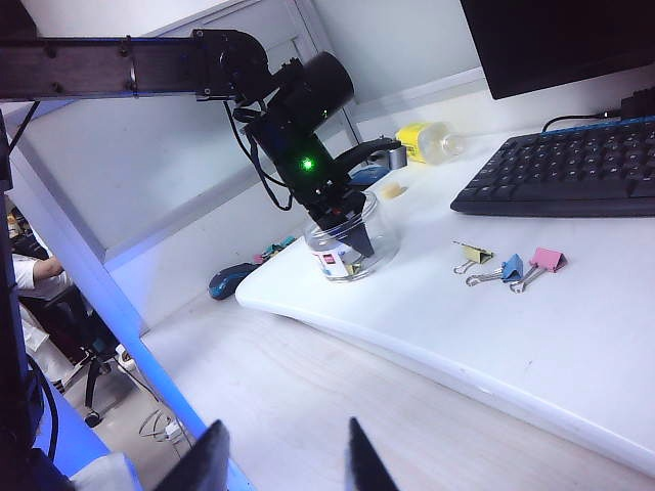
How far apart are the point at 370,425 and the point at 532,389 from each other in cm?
16.4

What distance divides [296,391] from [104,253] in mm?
498

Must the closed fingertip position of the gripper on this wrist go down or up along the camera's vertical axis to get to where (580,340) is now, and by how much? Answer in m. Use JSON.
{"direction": "down", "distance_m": 0.026}

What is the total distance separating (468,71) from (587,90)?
18.8 centimetres

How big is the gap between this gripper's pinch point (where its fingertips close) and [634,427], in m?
0.228

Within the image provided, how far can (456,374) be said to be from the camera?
0.343m

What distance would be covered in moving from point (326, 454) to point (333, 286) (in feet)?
0.629

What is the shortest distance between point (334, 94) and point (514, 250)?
23.9 centimetres

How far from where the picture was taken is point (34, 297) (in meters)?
2.198

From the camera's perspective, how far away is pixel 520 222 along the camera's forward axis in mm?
472

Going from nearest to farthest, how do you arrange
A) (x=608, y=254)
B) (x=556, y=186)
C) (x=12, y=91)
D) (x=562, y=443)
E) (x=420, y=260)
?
(x=562, y=443), (x=608, y=254), (x=12, y=91), (x=556, y=186), (x=420, y=260)

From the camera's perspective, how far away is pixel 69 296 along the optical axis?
226.8cm

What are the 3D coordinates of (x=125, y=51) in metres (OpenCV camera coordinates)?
(-0.190, -0.176, 0.427)

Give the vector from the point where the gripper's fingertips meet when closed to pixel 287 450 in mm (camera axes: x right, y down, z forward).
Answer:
(-34, 154, 336)

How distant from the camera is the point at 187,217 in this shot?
87.4 centimetres

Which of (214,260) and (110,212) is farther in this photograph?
(214,260)

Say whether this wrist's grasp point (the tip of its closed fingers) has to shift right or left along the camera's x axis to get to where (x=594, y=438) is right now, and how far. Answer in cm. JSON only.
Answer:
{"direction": "right", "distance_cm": 15.1}

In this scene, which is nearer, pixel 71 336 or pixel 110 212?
pixel 110 212

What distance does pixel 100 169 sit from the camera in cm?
79.8

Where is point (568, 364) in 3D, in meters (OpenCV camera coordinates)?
(0.148, 0.076, 0.295)

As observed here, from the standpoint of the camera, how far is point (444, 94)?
2.635ft

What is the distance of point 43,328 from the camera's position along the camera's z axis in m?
2.210

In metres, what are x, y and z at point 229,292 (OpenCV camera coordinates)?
(-0.184, 0.085, 0.825)

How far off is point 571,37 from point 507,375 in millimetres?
382

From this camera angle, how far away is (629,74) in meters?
0.565

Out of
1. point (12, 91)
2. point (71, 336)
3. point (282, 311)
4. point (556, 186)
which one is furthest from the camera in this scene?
point (71, 336)

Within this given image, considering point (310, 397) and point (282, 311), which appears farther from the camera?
point (282, 311)
